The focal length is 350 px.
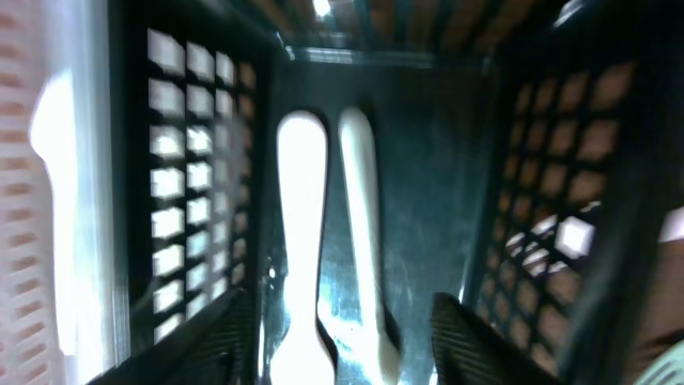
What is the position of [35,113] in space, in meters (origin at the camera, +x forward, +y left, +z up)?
(0.176, 0.155, 0.039)

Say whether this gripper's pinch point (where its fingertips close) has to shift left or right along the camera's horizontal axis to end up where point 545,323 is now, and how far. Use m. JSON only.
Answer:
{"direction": "right", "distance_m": 0.060}

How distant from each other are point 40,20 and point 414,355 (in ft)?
0.819

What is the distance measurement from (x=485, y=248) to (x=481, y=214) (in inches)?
0.59

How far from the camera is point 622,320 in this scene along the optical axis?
0.076 meters

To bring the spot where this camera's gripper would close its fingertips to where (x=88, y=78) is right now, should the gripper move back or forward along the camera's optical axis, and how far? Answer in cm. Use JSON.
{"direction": "back", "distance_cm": 1.7}

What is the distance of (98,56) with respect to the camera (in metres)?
0.077

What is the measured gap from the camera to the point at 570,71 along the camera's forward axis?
0.315 ft

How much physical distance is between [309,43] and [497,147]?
0.290 feet

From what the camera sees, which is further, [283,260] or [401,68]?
[283,260]

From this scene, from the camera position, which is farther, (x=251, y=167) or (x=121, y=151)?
(x=251, y=167)

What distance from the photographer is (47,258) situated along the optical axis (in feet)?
0.641

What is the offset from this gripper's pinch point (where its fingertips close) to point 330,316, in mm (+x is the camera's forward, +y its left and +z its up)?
(80, 4, -28)

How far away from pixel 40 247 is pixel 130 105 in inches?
6.55

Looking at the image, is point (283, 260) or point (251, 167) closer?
point (251, 167)

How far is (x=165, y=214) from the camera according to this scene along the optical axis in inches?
4.04

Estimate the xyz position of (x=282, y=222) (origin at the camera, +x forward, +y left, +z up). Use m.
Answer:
(0.169, 0.027, -0.016)

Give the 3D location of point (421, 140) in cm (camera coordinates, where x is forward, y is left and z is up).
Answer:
(15.2, -3.6, 2.2)

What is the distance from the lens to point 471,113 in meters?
0.146

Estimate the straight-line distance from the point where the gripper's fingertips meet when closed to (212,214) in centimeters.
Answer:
6.2

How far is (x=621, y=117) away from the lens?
0.257ft

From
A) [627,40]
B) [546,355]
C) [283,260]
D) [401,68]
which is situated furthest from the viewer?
[283,260]

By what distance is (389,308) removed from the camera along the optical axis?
0.169 m

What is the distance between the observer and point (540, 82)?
112 mm

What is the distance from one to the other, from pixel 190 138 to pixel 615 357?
126 mm

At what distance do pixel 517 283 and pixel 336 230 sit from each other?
0.263 feet

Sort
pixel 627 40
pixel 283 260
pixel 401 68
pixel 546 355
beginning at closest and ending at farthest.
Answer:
pixel 627 40
pixel 546 355
pixel 401 68
pixel 283 260
